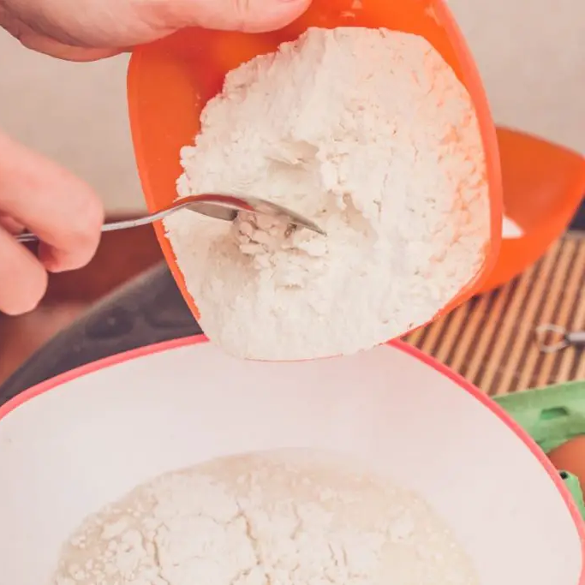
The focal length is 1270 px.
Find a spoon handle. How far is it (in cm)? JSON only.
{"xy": [107, 225], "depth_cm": 48.5}
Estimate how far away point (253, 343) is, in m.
0.536
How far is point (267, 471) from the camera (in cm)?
59.6
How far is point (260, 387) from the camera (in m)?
0.595
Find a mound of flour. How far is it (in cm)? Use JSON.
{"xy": [343, 178], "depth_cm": 51.3}
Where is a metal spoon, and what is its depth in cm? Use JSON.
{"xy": [208, 210], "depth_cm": 53.7}
